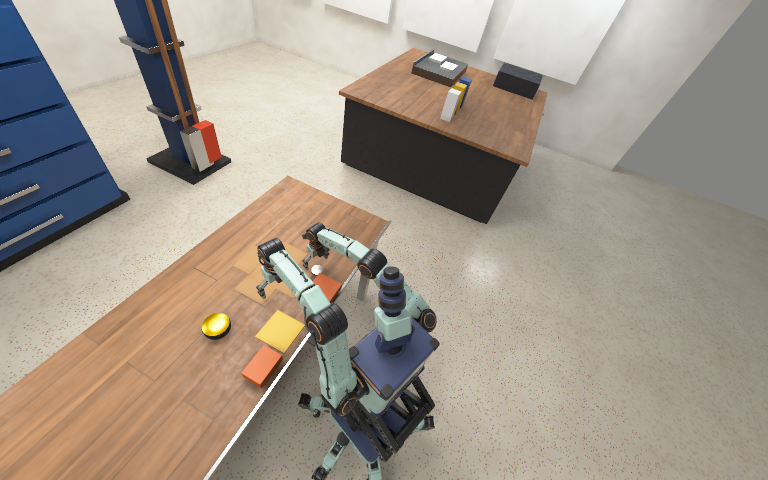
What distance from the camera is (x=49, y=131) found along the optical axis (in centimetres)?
206.3

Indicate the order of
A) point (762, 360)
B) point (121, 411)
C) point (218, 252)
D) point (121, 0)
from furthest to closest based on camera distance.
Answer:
point (762, 360) > point (121, 0) > point (218, 252) > point (121, 411)

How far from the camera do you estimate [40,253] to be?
7.693 feet

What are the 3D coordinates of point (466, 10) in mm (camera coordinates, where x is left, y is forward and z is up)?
(-1097, 4173, 3051)

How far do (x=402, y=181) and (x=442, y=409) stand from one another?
2257 mm

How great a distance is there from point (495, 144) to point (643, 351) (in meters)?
2.16

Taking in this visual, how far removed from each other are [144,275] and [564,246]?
3895 millimetres

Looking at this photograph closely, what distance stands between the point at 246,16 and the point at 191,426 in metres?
6.61

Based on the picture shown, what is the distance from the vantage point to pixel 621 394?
92.60 inches

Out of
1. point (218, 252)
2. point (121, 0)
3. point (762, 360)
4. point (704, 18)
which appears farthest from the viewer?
point (704, 18)

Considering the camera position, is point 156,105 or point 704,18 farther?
point 704,18

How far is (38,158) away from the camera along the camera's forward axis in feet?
7.04

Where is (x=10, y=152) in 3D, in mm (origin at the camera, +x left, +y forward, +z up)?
(2270, 1908, 532)

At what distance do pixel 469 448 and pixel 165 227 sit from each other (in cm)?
288.0

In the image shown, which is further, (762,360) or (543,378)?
(762,360)

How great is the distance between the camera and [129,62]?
4214 millimetres

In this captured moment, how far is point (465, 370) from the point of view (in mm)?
2278

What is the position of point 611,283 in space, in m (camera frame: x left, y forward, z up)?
(-2.266, 3.127, -0.433)

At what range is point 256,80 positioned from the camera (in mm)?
4829

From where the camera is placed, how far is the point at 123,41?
7.983 feet

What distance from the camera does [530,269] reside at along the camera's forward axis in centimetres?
307.3

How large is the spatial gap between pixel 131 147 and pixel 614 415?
4.97 metres

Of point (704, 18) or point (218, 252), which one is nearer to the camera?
point (218, 252)
